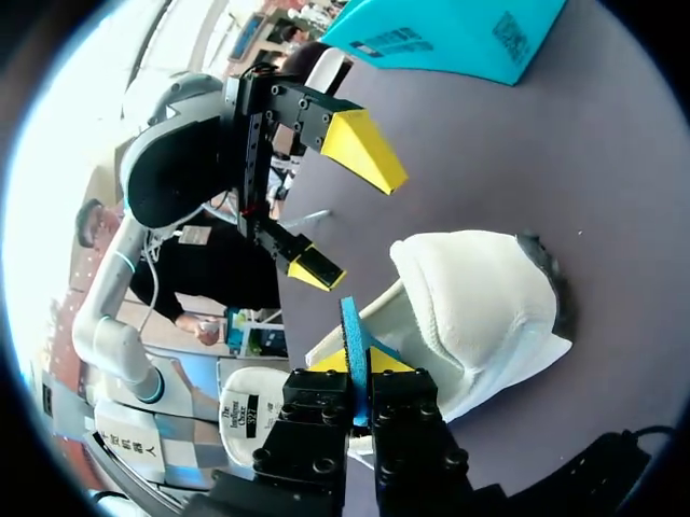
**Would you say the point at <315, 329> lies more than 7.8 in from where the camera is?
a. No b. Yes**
b

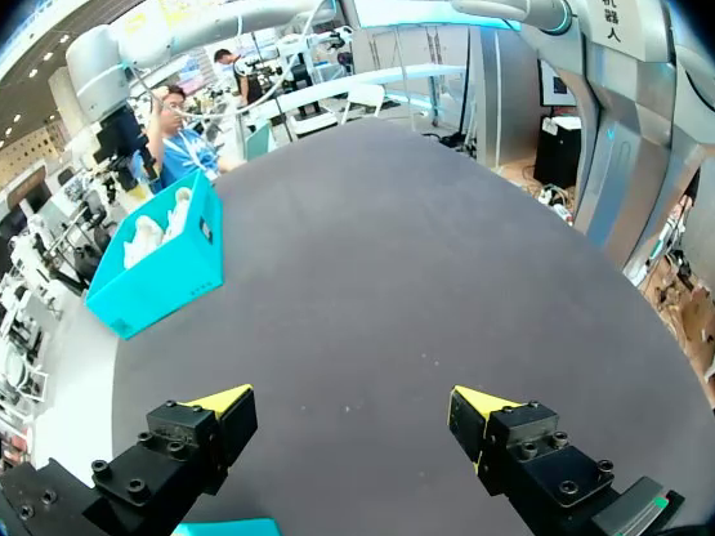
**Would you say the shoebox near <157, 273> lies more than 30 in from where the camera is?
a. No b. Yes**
a

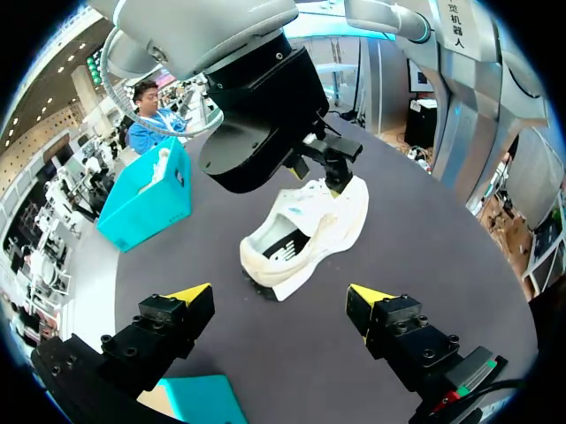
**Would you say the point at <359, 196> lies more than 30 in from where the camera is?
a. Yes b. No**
b

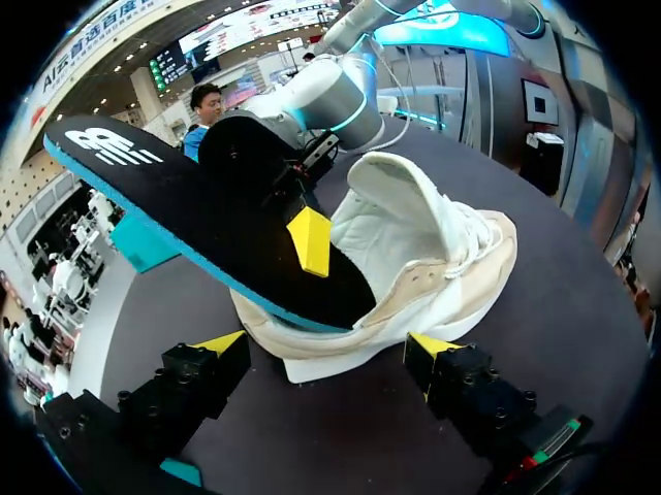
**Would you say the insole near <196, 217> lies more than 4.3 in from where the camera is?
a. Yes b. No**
b

